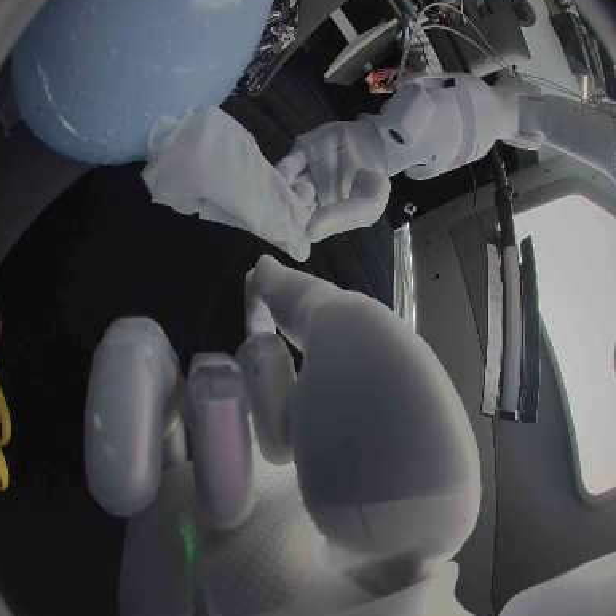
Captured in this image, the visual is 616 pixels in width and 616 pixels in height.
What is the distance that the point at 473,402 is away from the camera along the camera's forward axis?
1136mm

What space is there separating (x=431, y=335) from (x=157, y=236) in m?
1.834

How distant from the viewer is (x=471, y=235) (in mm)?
1837

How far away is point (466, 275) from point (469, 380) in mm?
840

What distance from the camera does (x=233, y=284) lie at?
0.682 metres

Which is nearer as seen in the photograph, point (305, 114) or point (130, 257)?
point (130, 257)

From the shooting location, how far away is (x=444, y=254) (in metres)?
1.946

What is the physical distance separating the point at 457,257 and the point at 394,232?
3.269 feet

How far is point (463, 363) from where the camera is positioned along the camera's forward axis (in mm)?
1309

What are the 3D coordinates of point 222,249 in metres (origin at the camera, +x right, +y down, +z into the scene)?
(-0.282, -0.159, 0.675)

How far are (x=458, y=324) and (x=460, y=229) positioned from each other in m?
1.057

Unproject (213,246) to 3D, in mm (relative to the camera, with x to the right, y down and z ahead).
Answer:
(-306, -164, 650)

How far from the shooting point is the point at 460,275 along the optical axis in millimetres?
1699

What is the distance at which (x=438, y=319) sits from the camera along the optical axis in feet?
5.332

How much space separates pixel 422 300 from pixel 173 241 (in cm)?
193.7

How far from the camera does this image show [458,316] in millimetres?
1515

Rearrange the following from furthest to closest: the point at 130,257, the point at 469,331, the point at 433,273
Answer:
the point at 433,273
the point at 469,331
the point at 130,257

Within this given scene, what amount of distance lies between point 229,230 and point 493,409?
0.878 meters

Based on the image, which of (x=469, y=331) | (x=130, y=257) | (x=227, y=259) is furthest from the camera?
(x=469, y=331)

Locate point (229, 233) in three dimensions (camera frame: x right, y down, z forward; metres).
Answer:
(-0.273, -0.211, 0.707)

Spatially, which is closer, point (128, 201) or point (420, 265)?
point (128, 201)

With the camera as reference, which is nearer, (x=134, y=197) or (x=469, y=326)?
(x=134, y=197)

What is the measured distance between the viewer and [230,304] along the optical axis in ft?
2.157
